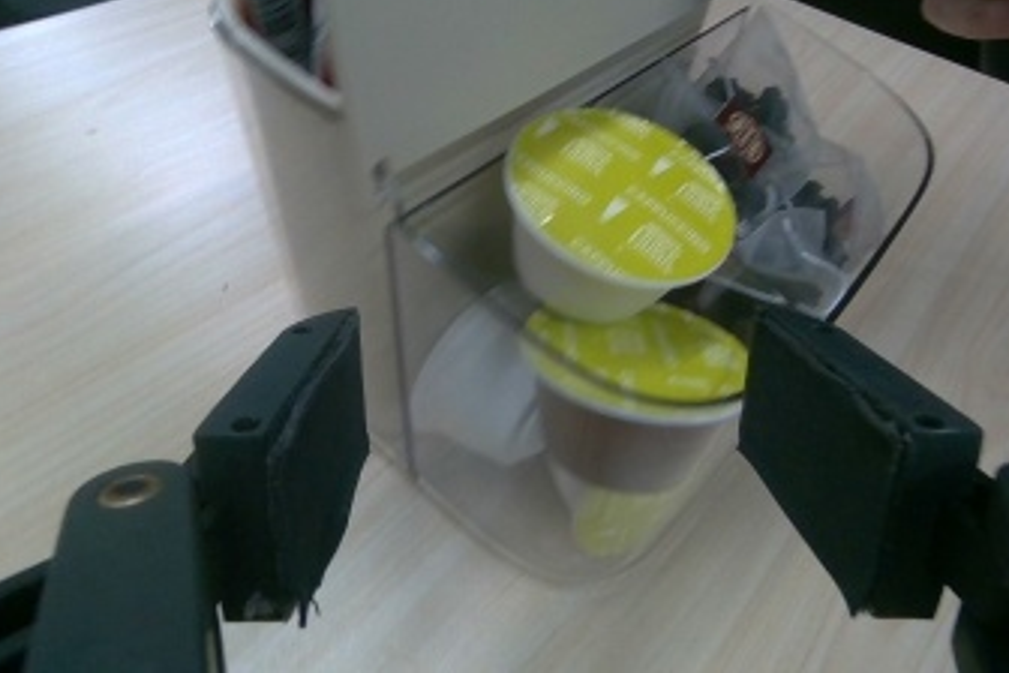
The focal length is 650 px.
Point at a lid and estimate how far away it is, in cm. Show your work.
Pixel: (617, 193)
Opposite edges: (512, 151), (730, 238)
Apparent span = √((730 - 512)² + (238 - 151)²) = 235 px
Physical span ≈ 5.4 cm
Distance = focal length × physical span / apparent span = 650 × 5.4 / 235 = 14.9 cm
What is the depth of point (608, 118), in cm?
16.9
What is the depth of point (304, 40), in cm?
15.7
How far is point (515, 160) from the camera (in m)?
0.155
